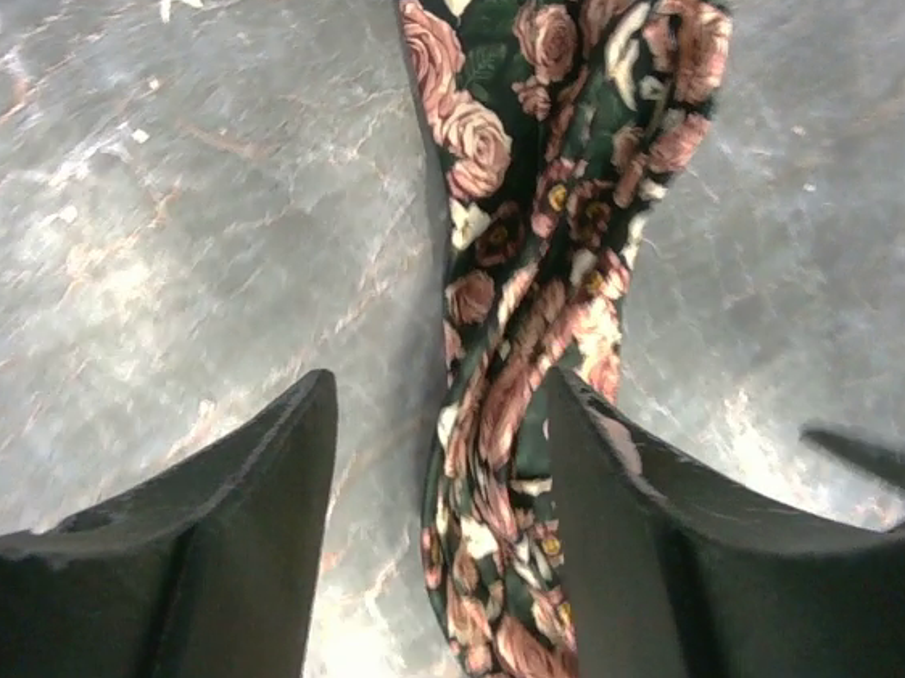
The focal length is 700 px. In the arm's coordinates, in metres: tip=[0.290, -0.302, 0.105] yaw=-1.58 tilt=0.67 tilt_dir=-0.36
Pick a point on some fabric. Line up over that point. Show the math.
Fabric: pixel (566, 70)
Where the gripper would land: (368, 283)
Error right in the picture: about 0.064 m
Error up in the picture: about 0.070 m
Picture right, in the arm's axes = (cos(yaw), sin(yaw)) = (cos(-1.58), sin(-1.58)) = (-0.009, -1.000)
Picture up, in the arm's axes = (-sin(yaw), cos(yaw)) = (1.000, -0.009)
Move = error right * picture right + error up * picture up = 0.064 * (-0.009, -1.000) + 0.070 * (1.000, -0.009) = (0.069, -0.065) m
Target = tip + move = (0.290, -0.302) + (0.069, -0.065) = (0.359, -0.367) m
Distance to move = sqrt(0.069^2 + (-0.065)^2) = 0.095 m
Lined up before moving (within 0.02 m)? 0.095 >= 0.02, so no
